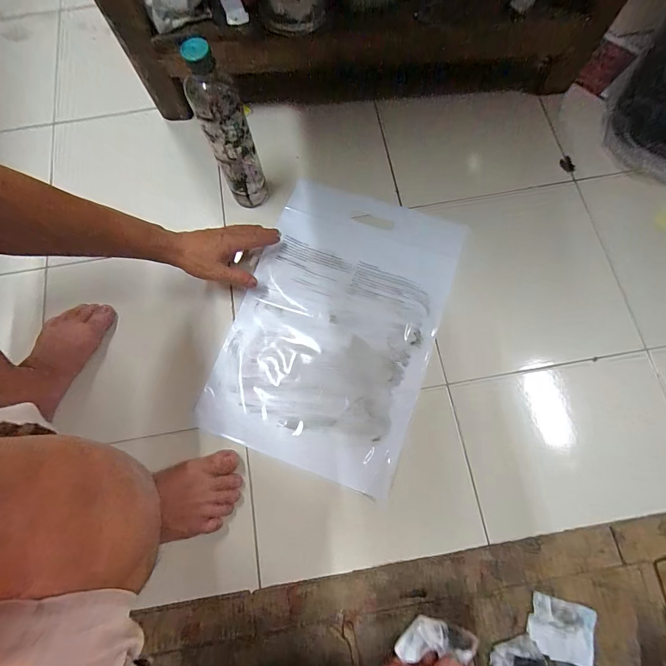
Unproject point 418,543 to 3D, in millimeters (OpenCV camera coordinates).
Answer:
(113, 277, 460)

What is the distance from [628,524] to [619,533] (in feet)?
0.061

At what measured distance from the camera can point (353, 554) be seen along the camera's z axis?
45.8 cm

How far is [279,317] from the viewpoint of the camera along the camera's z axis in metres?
0.554

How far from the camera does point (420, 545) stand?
1.505ft

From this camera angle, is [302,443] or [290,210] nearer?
[302,443]

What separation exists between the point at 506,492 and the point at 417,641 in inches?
8.62

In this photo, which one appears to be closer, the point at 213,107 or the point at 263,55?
the point at 213,107

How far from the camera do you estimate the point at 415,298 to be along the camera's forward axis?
1.826 feet

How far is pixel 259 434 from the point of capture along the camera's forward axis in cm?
50.1

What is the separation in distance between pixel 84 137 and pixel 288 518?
2.829ft

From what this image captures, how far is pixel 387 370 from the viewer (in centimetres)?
52.1

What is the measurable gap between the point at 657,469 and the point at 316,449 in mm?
479

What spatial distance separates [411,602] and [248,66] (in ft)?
2.786

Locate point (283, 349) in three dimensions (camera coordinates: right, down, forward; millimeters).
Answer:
(-76, 25, 538)

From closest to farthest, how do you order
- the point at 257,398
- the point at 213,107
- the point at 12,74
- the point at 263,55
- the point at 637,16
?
the point at 213,107
the point at 257,398
the point at 263,55
the point at 637,16
the point at 12,74

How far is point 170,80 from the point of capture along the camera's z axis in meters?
0.589

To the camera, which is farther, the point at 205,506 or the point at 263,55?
the point at 263,55

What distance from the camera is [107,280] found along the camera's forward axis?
0.598 m

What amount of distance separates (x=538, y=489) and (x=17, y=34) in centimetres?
136.8

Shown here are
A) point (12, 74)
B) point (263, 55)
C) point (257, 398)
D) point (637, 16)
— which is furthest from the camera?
point (12, 74)

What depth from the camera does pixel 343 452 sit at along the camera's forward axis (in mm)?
494

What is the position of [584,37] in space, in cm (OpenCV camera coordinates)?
(39.3, -46.1, 54.4)
